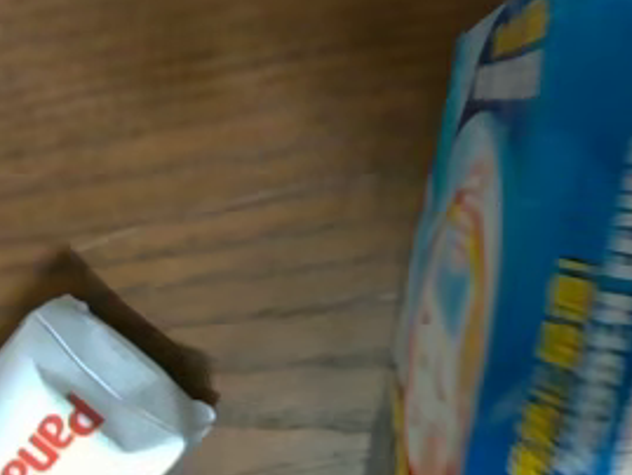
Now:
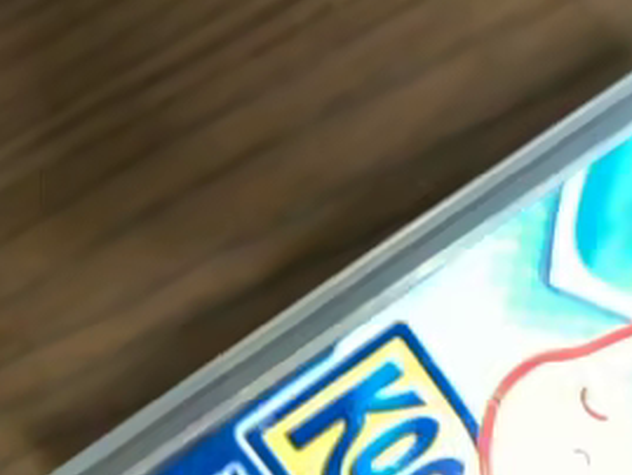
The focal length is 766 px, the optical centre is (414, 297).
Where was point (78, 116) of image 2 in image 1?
out of view
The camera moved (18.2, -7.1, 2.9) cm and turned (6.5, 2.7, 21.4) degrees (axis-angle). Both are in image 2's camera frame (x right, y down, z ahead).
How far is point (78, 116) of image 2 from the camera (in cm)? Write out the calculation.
In image 1: out of view, so can't triangulate
Depth ≈ 17.1 cm
